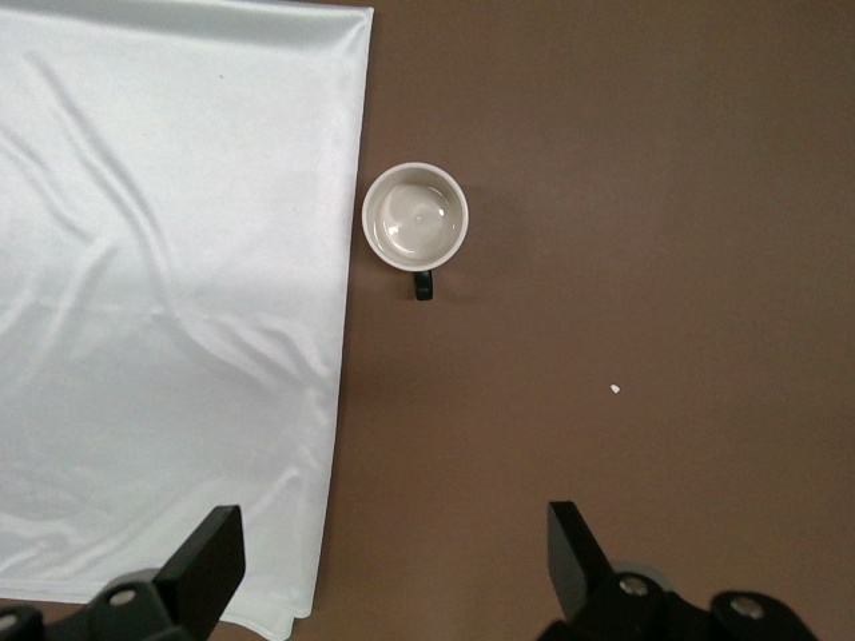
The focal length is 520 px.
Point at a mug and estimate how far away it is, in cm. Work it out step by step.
Position in the image: (414, 207)
Endpoints: (382, 258), (460, 186)
Apparent span = sqrt((460 - 382)^2 + (258 - 186)^2) = 106 px
Actual span: about 10.0 cm
Depth = focal length * actual span / apparent span = 520 * 10.0 / 106 = 49.1 cm
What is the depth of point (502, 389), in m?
0.568
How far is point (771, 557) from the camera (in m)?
0.591
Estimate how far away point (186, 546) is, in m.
0.124
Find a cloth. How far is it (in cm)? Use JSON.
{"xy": [179, 134], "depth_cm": 53.3}
